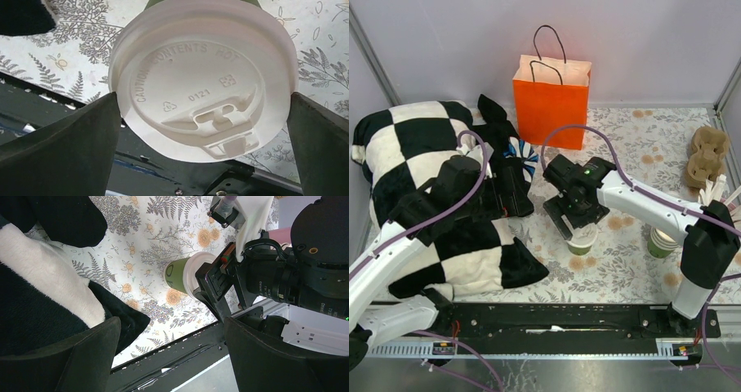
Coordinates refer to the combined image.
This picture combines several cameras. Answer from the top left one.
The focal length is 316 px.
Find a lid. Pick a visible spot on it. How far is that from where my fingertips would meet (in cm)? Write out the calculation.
Where the fingertips would meet: pixel (203, 99), depth ≈ 14.9 cm
Lid: pixel (203, 89), depth ≈ 13.6 cm
Ahead = object depth − fingertip depth = 13.6 − 14.9 = -1.3 cm
Right of the fingertips ≈ 0.0 cm
Down from the fingertips ≈ -0.6 cm
Straight-line distance = √(ahead² + right² + down²) = √((-1.3)² + 0.0² + (-0.6)²) = 1.4 cm
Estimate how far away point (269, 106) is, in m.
0.138
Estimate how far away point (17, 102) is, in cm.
30.1
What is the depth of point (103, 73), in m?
0.284
